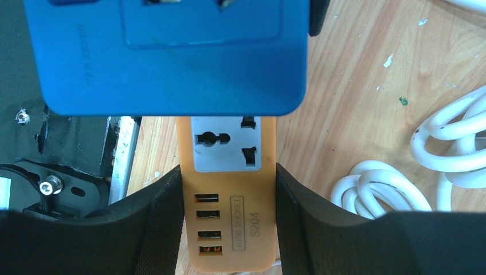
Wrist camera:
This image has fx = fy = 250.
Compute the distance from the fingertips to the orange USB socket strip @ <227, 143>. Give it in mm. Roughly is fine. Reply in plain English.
Straight-line range from the fingertips to the orange USB socket strip @ <227, 143>: 33 mm.
